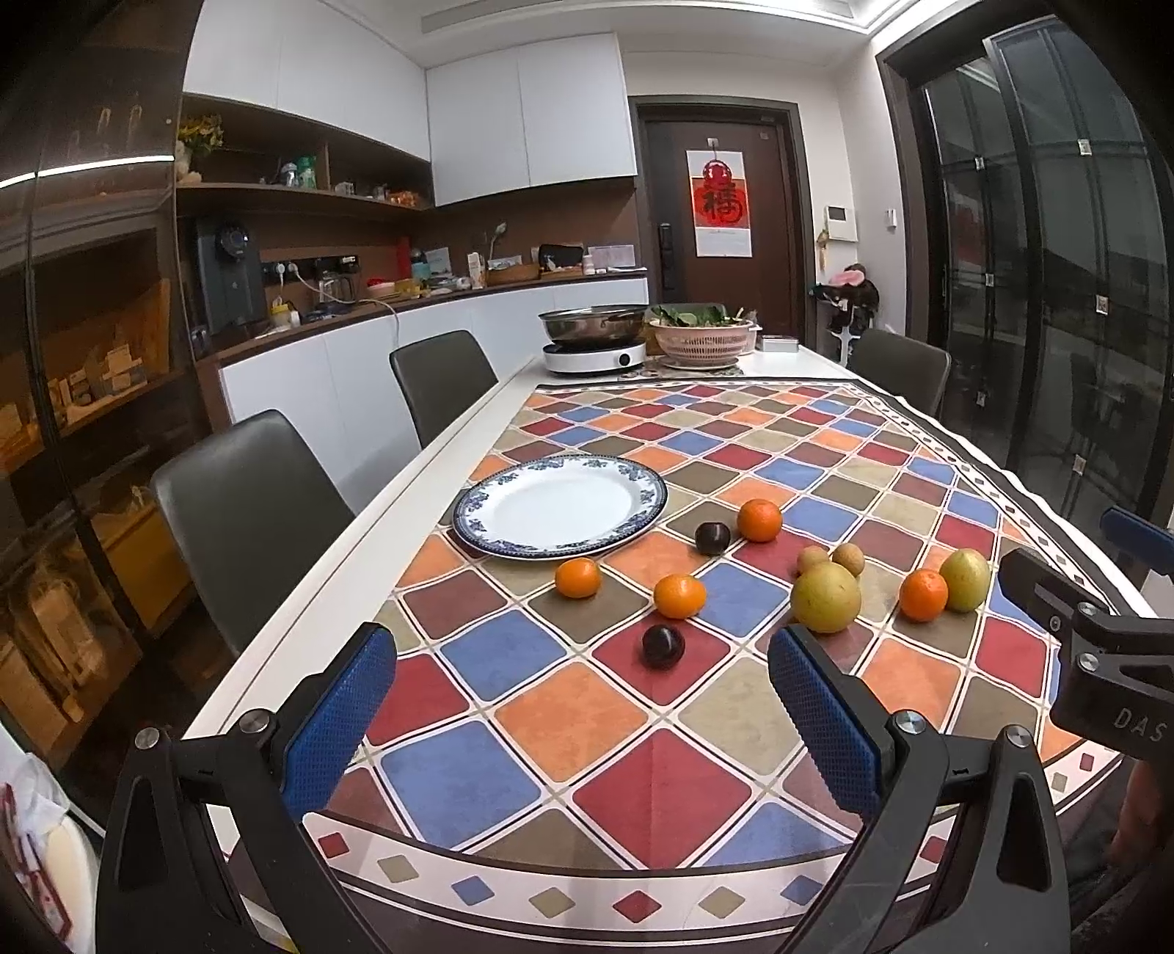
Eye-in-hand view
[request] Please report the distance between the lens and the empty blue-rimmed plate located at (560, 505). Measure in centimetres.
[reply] about 47.1 cm
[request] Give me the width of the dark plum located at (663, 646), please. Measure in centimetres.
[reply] about 2.8 cm
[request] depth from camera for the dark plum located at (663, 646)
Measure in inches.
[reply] about 10.3 in
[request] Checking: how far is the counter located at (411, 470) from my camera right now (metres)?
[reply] about 0.610 m
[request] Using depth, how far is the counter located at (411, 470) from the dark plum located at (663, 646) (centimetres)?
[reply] about 47.3 cm
